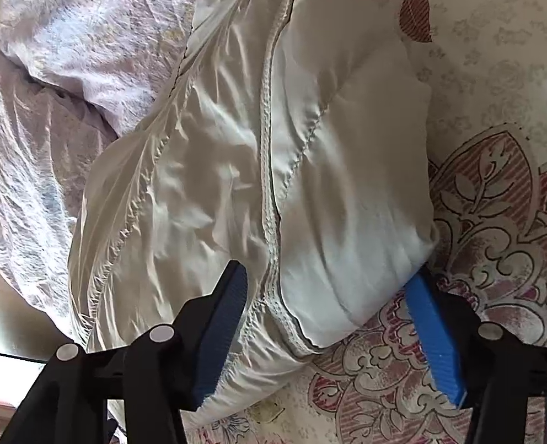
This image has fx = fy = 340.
[INFO] camera range to pixel [289, 185]: 0.110 m
[INFO] sensor-to-pixel [256, 247] distance: 0.122 m
[INFO] depth offset pixel [267, 355] relative to pixel [344, 240]: 0.028 m
[INFO] pixel [256, 247]–pixel [203, 354] distance: 0.049 m
[INFO] pixel [203, 354]-pixel [408, 426] closer to camera: pixel [203, 354]
